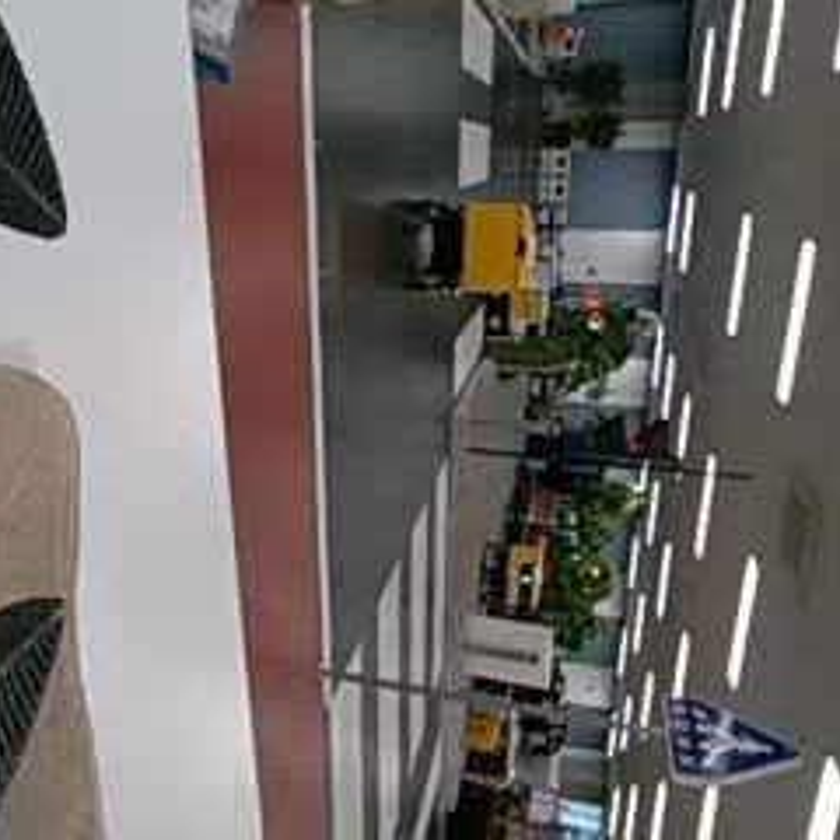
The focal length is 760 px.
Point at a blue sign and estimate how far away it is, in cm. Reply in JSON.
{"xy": [729, 750], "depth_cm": 293.4}
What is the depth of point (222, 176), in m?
2.391
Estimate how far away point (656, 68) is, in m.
12.911
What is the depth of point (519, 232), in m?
4.587
